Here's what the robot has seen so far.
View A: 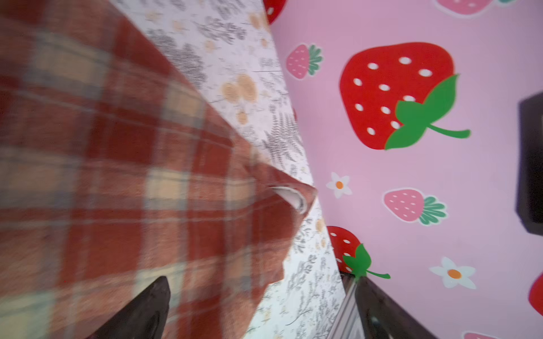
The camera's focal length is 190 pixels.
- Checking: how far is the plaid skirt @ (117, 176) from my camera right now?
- 178 millimetres.
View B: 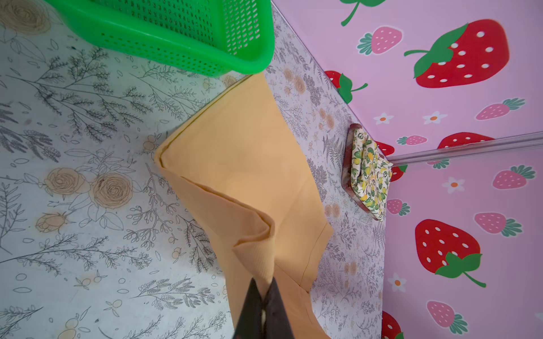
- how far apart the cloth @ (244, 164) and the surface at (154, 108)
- 155 millimetres.
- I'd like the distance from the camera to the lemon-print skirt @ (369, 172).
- 528 millimetres.
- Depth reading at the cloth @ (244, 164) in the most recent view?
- 339 millimetres.
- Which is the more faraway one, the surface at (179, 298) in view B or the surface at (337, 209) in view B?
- The surface at (337, 209) in view B.
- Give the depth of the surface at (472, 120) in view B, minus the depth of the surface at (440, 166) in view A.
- 296 millimetres.
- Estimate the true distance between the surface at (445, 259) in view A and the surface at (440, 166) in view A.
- 170 millimetres.
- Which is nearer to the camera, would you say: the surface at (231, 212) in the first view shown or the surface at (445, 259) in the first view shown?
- The surface at (231, 212) in the first view shown.
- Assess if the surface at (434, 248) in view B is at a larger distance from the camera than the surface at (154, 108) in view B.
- Yes.
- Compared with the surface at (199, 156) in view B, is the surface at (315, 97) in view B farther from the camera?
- Yes.
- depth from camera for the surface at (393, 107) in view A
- 332 millimetres.
